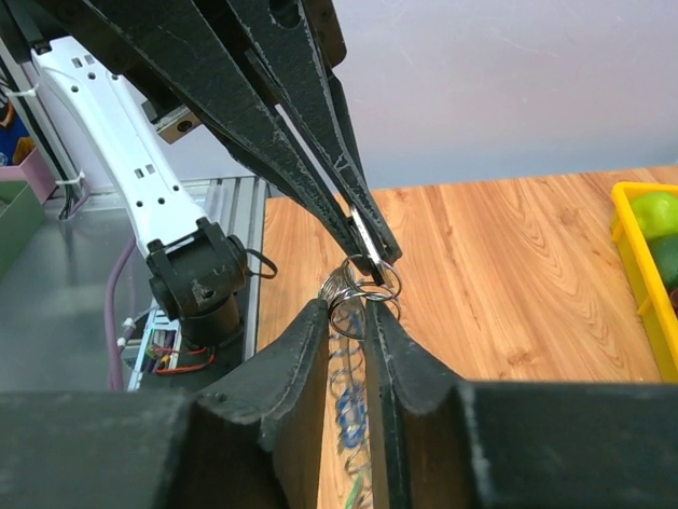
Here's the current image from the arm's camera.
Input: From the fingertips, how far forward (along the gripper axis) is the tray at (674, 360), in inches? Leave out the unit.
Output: 4.5
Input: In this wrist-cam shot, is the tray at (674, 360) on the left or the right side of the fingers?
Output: right
